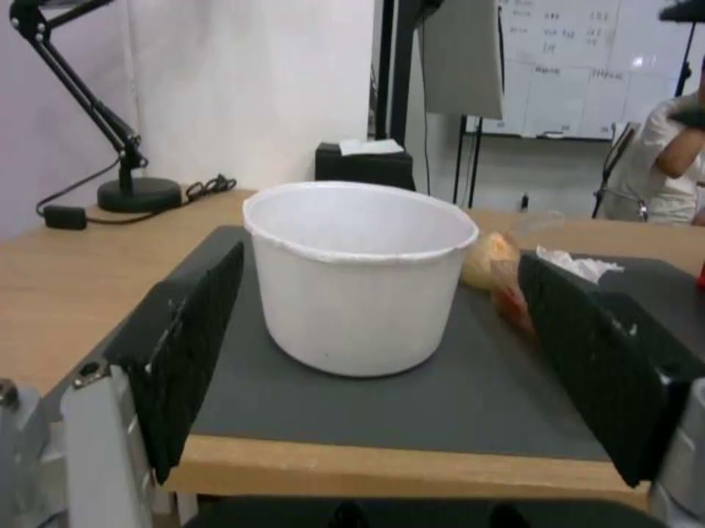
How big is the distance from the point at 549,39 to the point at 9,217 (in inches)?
116.28

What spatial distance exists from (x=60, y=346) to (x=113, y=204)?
36.8 centimetres

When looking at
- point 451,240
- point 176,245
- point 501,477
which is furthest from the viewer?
point 176,245

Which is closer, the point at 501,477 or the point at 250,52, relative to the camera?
the point at 501,477

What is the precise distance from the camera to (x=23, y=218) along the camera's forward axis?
2.492 feet

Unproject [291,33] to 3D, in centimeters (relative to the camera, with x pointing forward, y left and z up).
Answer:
(75.3, 12.9, 37.2)

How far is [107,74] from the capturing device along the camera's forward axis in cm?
73.4

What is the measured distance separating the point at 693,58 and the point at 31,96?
365.0 cm

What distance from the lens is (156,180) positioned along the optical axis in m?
0.70

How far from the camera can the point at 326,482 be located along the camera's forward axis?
8.80 inches

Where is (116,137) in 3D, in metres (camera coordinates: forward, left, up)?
(0.621, 0.421, 0.170)

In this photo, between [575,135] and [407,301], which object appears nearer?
[407,301]

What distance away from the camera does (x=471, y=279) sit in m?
0.44

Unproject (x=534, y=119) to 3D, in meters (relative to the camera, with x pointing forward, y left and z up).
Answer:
(2.584, -1.354, 0.804)

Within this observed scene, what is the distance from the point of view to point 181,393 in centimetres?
8.3

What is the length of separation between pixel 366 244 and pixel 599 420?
0.36 meters

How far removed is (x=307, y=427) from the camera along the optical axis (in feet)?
0.81

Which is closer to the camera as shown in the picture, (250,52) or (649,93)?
(250,52)

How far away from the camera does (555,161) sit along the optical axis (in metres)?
2.80

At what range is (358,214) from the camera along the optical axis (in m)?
0.44

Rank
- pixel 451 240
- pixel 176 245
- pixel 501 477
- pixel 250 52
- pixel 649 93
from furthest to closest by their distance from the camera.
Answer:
pixel 649 93 > pixel 250 52 > pixel 176 245 > pixel 451 240 > pixel 501 477

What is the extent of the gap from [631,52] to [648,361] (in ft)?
10.78

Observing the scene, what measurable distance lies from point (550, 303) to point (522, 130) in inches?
113.16
